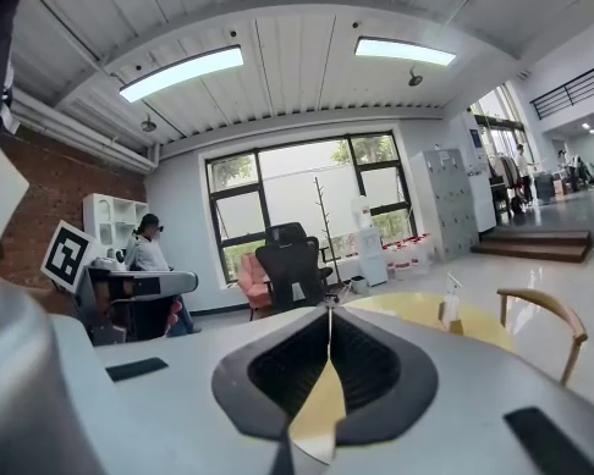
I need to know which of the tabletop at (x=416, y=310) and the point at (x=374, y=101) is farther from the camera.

point at (x=374, y=101)

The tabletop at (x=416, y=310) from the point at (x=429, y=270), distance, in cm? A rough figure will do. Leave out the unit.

247

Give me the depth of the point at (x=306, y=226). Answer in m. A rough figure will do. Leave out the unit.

3.19

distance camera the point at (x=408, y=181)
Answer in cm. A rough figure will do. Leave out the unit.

295

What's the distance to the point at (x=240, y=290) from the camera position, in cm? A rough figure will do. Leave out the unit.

303

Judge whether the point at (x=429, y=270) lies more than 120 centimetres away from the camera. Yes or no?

Yes.

